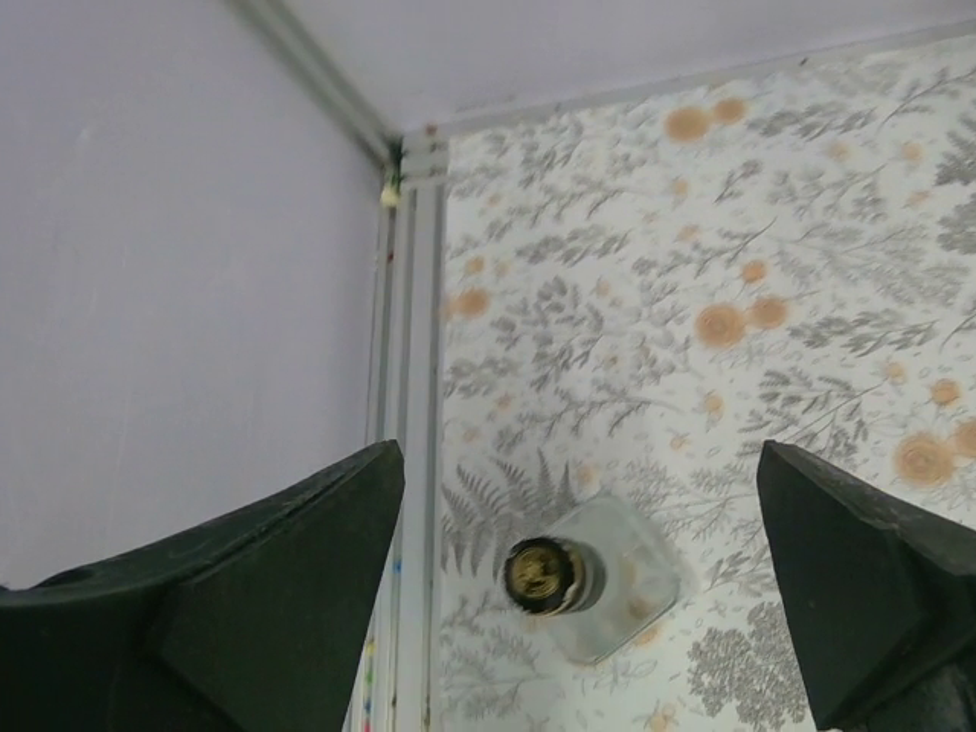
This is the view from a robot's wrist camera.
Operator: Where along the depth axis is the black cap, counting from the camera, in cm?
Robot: 23.1
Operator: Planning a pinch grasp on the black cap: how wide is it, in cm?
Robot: 2.7
